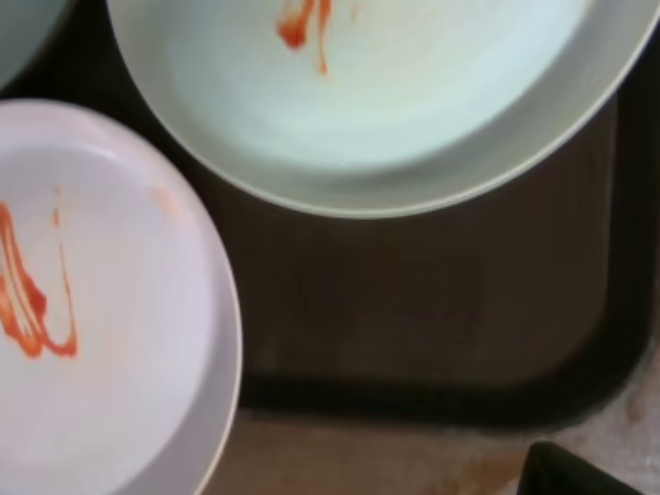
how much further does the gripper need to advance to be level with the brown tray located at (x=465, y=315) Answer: I'd say 4.8 inches.
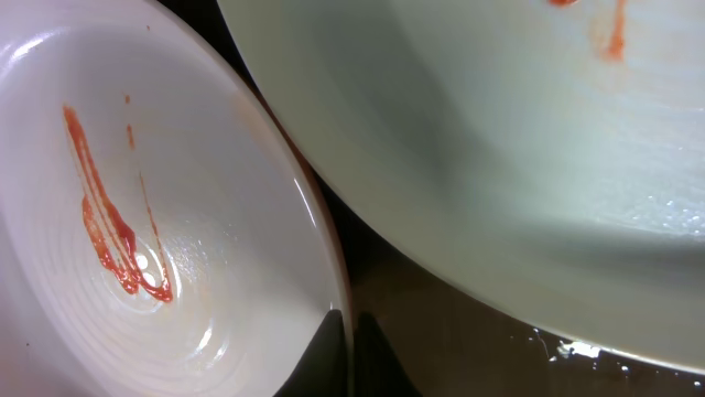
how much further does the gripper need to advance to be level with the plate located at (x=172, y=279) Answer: I'd say 1.1 inches.
